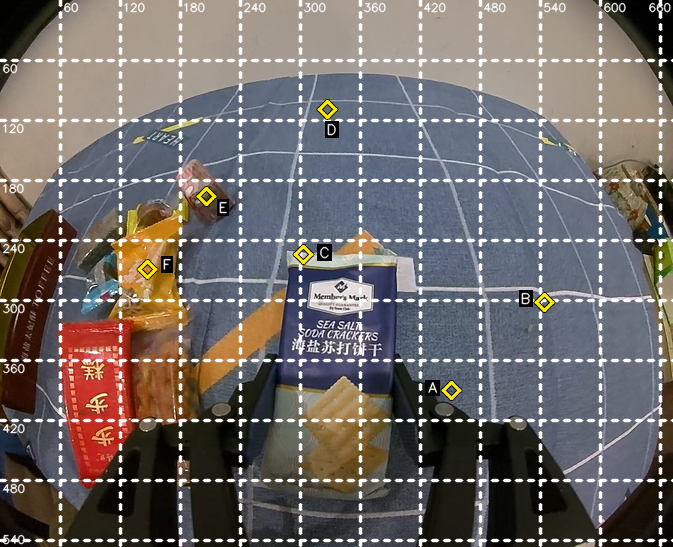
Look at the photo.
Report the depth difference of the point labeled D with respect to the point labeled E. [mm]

90 mm

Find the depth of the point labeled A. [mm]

116 mm

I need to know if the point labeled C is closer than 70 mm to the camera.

nope

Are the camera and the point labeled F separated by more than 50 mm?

yep

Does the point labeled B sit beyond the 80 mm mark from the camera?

yep

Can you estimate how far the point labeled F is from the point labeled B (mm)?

257 mm

